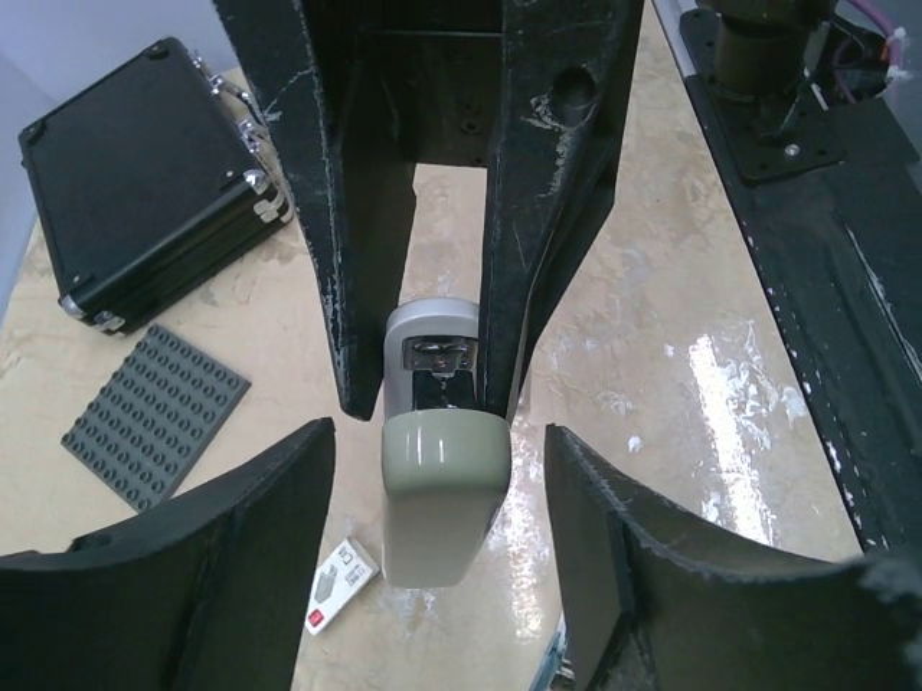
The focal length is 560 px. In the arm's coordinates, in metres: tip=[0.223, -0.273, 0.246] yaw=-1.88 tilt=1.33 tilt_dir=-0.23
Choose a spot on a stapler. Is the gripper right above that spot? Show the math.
Stapler: pixel (441, 495)
Where the gripper would land: (439, 442)
Gap right in the image ≈ 0.009 m
Gap up in the image ≈ -0.019 m
Image right, in the arm's axes = (cos(yaw), sin(yaw)) = (cos(-1.88), sin(-1.88)) = (-0.304, -0.953)
Image up, in the arm's axes = (-sin(yaw), cos(yaw)) = (0.953, -0.304)
Move = gap right × image right + gap up × image up = 0.009 × (-0.304, -0.953) + (-0.019) × (0.953, -0.304) = (-0.021, -0.003) m
Goal = tip + move = (0.223, -0.273) + (-0.021, -0.003) = (0.202, -0.276) m
Distance to move = √((-0.021)² + (-0.003)²) = 0.021 m
Lined up (within 0.02 m)? 0.021 ≥ 0.02, so no
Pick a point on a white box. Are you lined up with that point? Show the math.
White box: pixel (342, 583)
Where the gripper would land: (439, 442)
Gap right in the image ≈ -0.140 m
Gap up in the image ≈ -0.014 m
Image right, in the arm's axes = (cos(yaw), sin(yaw)) = (cos(-1.88), sin(-1.88)) = (-0.304, -0.953)
Image up, in the arm's axes = (-sin(yaw), cos(yaw)) = (0.953, -0.304)
Move = gap right × image right + gap up × image up = -0.140 × (-0.304, -0.953) + (-0.014) × (0.953, -0.304) = (0.029, 0.138) m
Goal = tip + move = (0.223, -0.273) + (0.029, 0.138) = (0.252, -0.135) m
Distance to move = √(0.029² + 0.138²) = 0.141 m
Lined up (within 0.02 m)? 0.141 ≥ 0.02, so no
